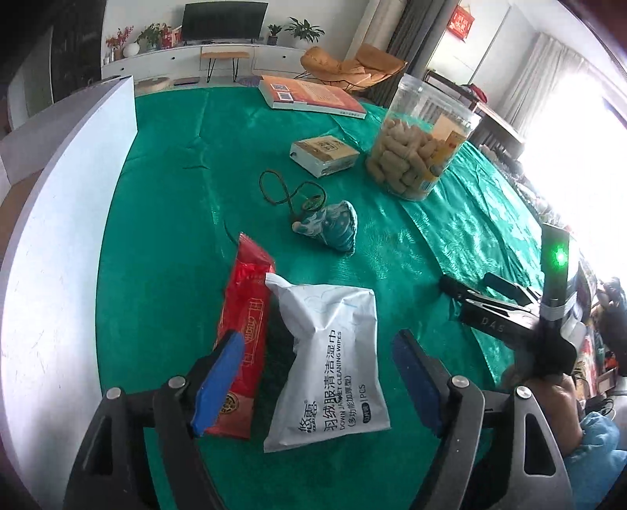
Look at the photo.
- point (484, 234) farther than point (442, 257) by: 7.7 cm
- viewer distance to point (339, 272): 23.5 cm
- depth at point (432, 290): 25.9 cm
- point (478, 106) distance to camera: 158.1 cm
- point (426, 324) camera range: 23.2 cm
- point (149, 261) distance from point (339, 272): 18.3 cm
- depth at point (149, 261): 18.3 cm
